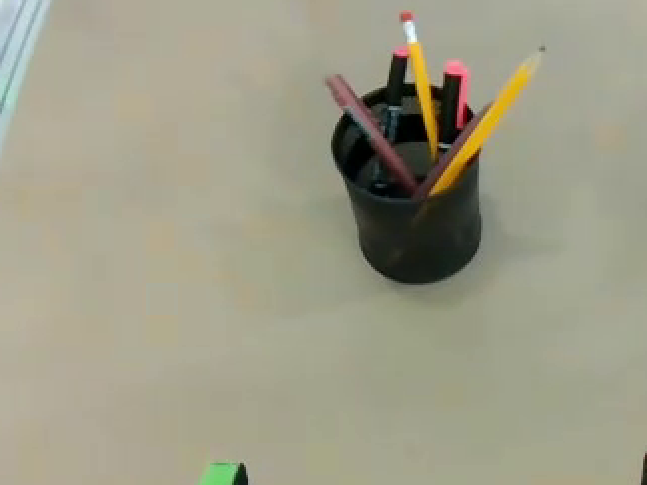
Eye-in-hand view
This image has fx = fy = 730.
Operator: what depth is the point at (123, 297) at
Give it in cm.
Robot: around 50.2 centimeters
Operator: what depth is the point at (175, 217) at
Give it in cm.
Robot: around 52.6 centimeters
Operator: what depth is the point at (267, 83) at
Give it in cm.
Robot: around 57.4 centimeters
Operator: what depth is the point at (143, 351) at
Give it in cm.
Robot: around 47.8 centimeters
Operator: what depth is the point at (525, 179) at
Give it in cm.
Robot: around 48.6 centimeters
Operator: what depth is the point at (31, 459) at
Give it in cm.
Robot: around 45.5 centimeters
